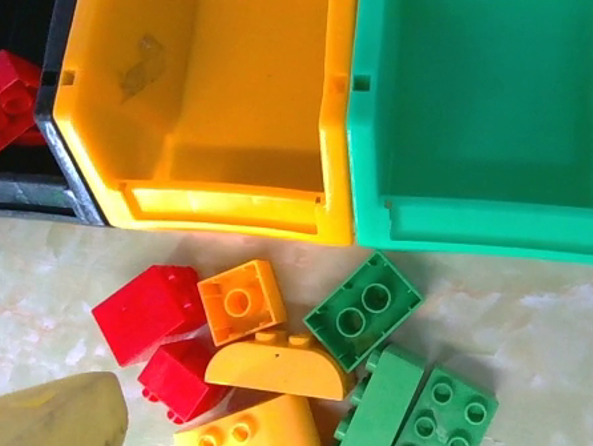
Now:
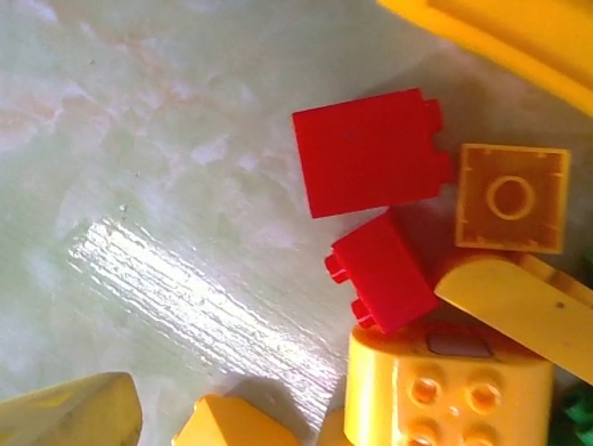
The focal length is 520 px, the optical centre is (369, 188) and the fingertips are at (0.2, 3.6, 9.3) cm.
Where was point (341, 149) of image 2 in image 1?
[123, 318]
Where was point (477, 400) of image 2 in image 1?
[238, 436]
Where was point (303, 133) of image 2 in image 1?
[100, 318]
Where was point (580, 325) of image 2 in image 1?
[292, 363]
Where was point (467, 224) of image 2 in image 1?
[218, 330]
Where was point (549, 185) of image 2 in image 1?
[256, 285]
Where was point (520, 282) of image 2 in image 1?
[249, 352]
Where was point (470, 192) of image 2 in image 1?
[212, 310]
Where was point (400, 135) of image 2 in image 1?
[151, 295]
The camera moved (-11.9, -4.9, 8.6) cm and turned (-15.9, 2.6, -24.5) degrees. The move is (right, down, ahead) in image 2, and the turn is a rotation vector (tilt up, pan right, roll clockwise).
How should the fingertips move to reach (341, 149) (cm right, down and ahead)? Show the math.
Match in image 1: (123, 318)
Lens distortion: small
With the camera's turn undone = (123, 318) rotated by (15.9, -2.6, 24.5) degrees = (93, 56)
Shift in x = 93 − 341 = -248 px
Pixels from centre = 93 − 369 = -276 px
Depth = (focal length × move right − pixels from centre × move ahead) / shift = (520 × (-11.9) − (-276) × 8.6) / (-248) = (-6188 − (-2373.6)) / (-248) = -3814.4 / (-248) = 15.4 cm
Right of the camera = (x − centre x) × depth / focal length = (341 − 369) × 15.4 / 520 = -0.8 cm
Down from the camera = (y − centre y) × depth / focal length = (149 − 188) × 15.4 / 520 = -1.2 cm
Offset = (right, down, depth) − fingertips = (-0.8, -1.2, 15.4) − (0.2, 3.6, 9.3) = (-1.0, -4.8, 6.1) cm
Between the fingers? no
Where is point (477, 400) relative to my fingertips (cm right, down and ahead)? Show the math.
Match in image 1: (238, 436)
Lens distortion: small
With the camera's turn undone = (238, 436) rotated by (15.9, -2.6, 24.5) degrees = (166, 208)
Shift in x = 166 − 477 = -311 px
Pixels from centre = 166 − 369 = -203 px
Depth = (focal length × move right − pixels from centre × move ahead) / shift = (520 × (-11.9) − (-203) × 8.6) / (-311) = (-6188 − (-1745.8)) / (-311) = -4442.2 / (-311) = 14.3 cm
Right of the camera = (x − centre x) × depth / focal length = (477 − 369) × 14.3 / 520 = 3.0 cm
Down from the camera = (y − centre y) × depth / focal length = (400 − 188) × 14.3 / 520 = 5.8 cm
Offset = (right, down, depth) − fingertips = (3.0, 5.8, 14.3) − (0.2, 3.6, 9.3) = (2.8, 2.2, 5.0) cm
Between the fingers? no
